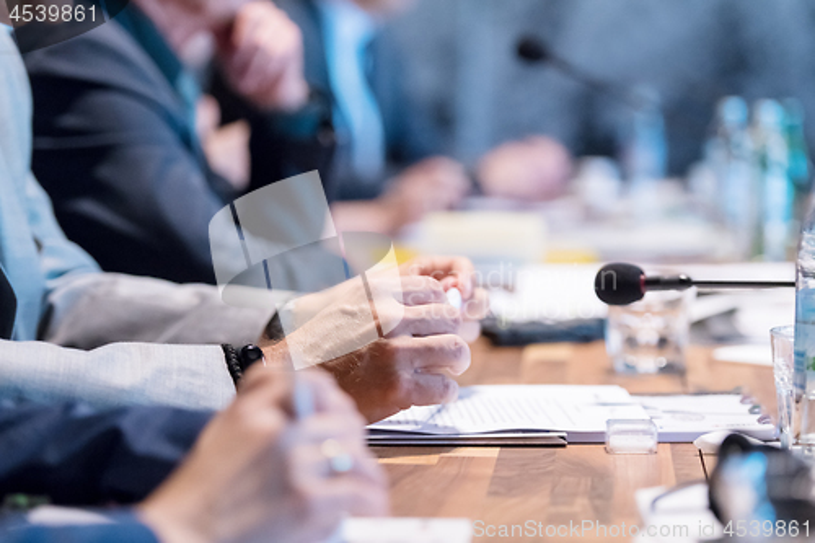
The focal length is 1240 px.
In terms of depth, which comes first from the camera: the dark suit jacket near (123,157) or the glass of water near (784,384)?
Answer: The glass of water
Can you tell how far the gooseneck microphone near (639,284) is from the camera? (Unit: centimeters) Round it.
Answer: 107 centimeters
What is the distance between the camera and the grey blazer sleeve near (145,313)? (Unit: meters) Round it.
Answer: 1.19 meters
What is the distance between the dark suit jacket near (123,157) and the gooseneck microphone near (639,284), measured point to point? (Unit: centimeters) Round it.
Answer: 67 centimeters
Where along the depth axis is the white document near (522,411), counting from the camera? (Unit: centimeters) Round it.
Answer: 105 centimeters
